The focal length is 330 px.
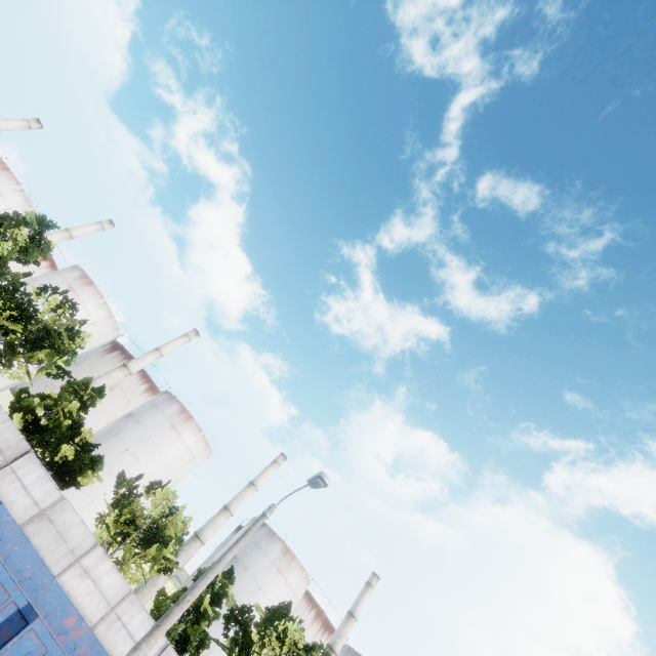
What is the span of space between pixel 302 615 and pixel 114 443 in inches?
2557

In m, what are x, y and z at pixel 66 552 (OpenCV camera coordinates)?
(-12.64, 10.86, 15.84)

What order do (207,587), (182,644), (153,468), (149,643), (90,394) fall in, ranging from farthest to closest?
1. (153,468)
2. (90,394)
3. (207,587)
4. (182,644)
5. (149,643)

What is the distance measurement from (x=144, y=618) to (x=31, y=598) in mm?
5550

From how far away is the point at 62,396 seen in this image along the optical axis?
24.1 m

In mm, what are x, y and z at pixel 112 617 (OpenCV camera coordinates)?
(-10325, 13856, 15695)

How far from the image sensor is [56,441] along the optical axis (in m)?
22.2

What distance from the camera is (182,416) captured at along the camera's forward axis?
47.6 meters

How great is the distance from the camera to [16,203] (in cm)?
5031

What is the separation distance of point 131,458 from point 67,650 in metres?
33.8

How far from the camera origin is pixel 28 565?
13.3 meters

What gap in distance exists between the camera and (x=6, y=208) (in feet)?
163

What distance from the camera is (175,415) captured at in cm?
4734

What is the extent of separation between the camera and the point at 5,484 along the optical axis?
15703mm

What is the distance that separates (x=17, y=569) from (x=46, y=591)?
4.75 feet

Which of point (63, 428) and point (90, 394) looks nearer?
point (63, 428)

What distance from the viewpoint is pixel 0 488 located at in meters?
15.6

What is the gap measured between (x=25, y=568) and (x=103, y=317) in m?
44.0

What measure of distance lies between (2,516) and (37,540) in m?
3.15

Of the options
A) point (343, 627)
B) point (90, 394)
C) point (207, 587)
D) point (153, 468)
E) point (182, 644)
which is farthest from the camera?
point (343, 627)

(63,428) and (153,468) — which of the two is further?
(153,468)

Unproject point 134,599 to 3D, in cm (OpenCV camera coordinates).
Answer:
(-961, 1348, 1631)

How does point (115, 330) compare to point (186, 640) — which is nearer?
point (186, 640)
